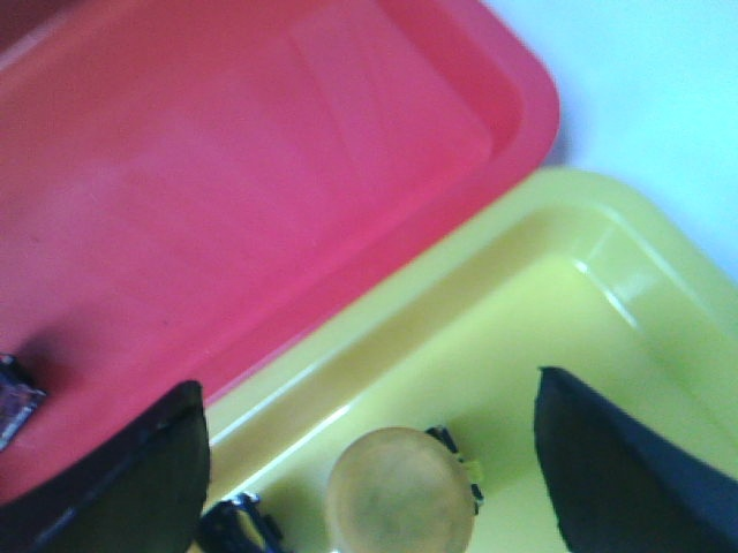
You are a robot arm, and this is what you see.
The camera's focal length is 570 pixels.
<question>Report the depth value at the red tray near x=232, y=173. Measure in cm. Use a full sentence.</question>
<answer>From the viewpoint of this photo, the red tray near x=232, y=173 is 27.1 centimeters away.</answer>
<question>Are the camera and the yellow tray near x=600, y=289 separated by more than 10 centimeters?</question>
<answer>yep</answer>
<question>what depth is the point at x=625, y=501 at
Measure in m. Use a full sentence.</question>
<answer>The camera sees the point at x=625, y=501 at a depth of 0.080 meters.</answer>
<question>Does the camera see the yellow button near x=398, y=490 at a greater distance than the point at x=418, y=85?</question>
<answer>nope</answer>
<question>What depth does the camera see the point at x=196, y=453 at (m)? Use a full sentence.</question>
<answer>In camera coordinates, the point at x=196, y=453 has a depth of 0.105 meters.</answer>
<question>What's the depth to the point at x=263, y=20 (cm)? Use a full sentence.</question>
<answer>Along the camera's viewing axis, the point at x=263, y=20 is 29.6 centimeters out.</answer>
